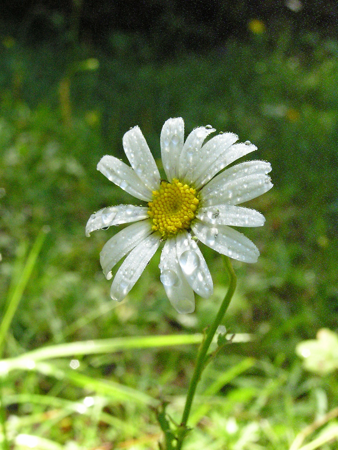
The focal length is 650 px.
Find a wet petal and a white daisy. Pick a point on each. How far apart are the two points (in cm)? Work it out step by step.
Wet petal: pixel (175, 280), depth: about 12.9 cm
White daisy: pixel (180, 209), depth: about 14.1 cm
Offset across the image: about 1.4 cm
Depth offset = 14.1 - 12.9 = 1.2 cm
Distance = sqrt(offset across the image^2 + depth offset^2) = sqrt(1.4^2 + 1.2^2) = 1.8 cm
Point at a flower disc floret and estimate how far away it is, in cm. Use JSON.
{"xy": [172, 207], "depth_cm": 14.3}
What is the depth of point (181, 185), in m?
0.14
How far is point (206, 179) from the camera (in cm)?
13.8
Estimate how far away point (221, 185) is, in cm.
13.5
